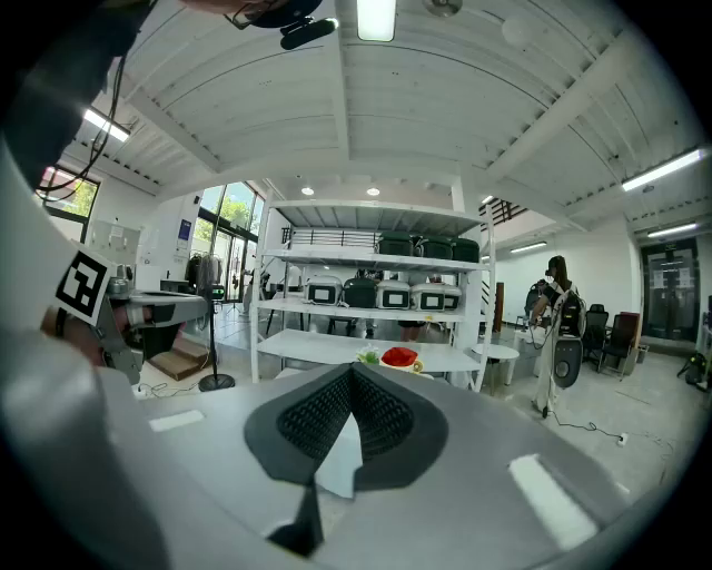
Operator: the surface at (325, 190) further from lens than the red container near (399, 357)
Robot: yes
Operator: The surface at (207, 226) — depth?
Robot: 3.74 m or so.
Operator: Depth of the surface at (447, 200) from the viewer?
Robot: Somewhere near 5.24 m.
